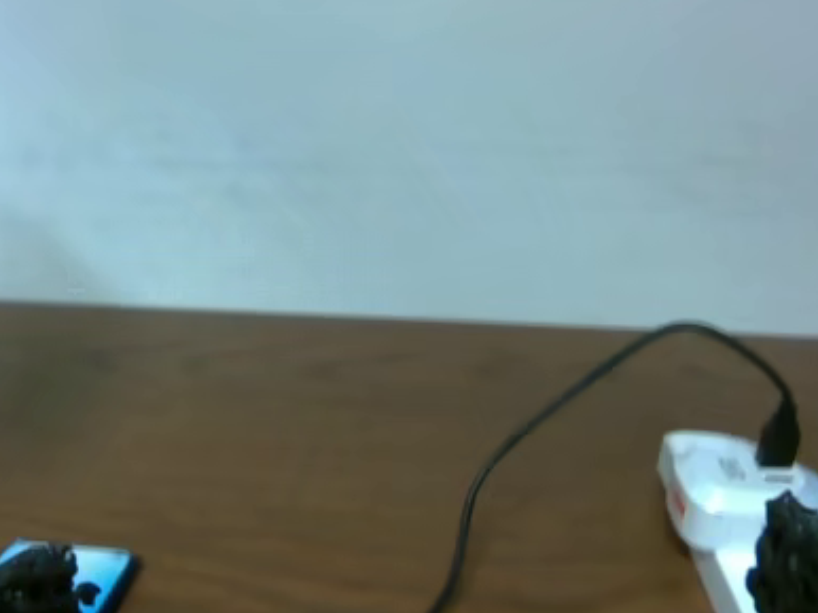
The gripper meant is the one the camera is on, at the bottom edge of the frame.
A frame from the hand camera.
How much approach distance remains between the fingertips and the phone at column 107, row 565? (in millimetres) 197 mm.
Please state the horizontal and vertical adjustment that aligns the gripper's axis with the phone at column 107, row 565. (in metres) 0.144 m to the left / 0.179 m down.
